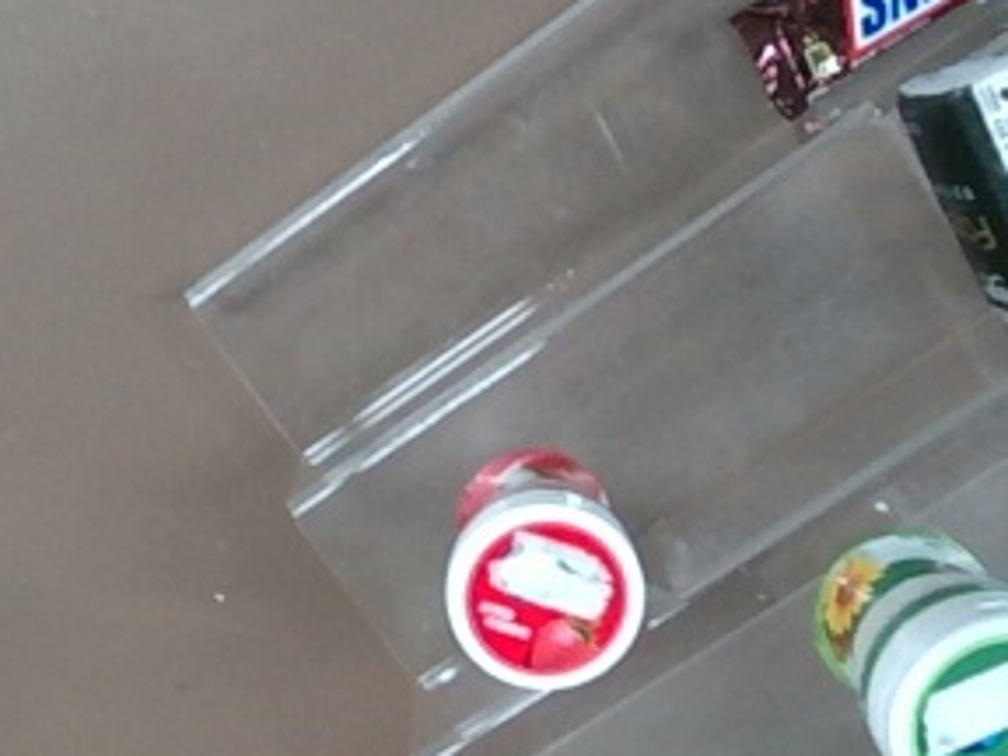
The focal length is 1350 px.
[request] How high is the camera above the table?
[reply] The lens's height over the table is 53.0 cm.
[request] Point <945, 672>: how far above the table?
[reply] Relative to the table, the height of point <945, 672> is 23.2 cm.
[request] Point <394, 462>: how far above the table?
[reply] Point <394, 462> is 6.1 cm above the table.
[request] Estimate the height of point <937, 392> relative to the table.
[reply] Measured up from the table, point <937, 392> is at 0.0 cm.
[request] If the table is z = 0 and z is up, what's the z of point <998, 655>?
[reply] Relative to the table, the height of point <998, 655> is 23.3 cm.
